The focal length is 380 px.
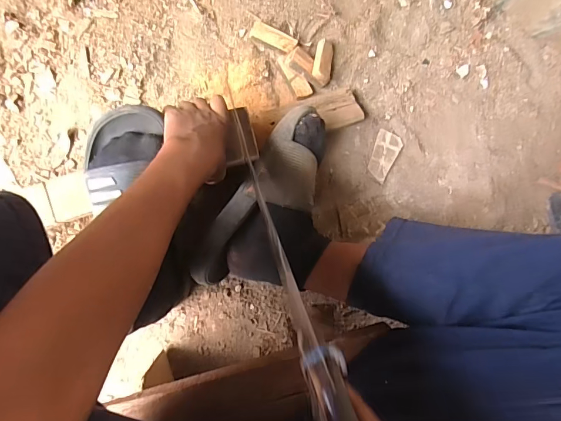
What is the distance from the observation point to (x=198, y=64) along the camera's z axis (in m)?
0.562

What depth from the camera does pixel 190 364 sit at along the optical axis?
532mm

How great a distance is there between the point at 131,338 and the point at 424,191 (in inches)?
19.31

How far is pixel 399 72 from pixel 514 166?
240 mm

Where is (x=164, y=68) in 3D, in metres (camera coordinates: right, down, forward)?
(-0.168, -0.206, 0.552)

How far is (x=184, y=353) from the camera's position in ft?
1.743

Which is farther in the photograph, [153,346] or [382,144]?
[382,144]

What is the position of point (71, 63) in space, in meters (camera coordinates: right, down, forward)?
(-0.303, -0.214, 0.551)

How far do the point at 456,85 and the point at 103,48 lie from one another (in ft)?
1.783

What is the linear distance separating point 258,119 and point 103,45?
0.250 metres

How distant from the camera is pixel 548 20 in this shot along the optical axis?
578 mm

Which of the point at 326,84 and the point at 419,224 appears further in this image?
the point at 326,84

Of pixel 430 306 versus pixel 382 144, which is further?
pixel 382 144

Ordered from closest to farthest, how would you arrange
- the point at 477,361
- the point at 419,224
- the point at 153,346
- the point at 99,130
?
1. the point at 477,361
2. the point at 99,130
3. the point at 419,224
4. the point at 153,346

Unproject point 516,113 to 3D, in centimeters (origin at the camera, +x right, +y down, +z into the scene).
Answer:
(38.3, -15.7, 61.7)

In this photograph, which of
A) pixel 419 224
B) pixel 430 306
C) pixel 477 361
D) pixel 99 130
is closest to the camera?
pixel 477 361

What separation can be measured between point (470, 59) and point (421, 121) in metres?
0.123

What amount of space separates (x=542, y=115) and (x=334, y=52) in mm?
356

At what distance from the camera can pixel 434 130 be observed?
1.982 ft

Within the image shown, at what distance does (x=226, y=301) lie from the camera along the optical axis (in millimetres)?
539

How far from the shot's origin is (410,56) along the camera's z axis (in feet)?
1.983

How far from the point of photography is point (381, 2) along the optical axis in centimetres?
60.7

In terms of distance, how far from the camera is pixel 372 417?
0.811 ft
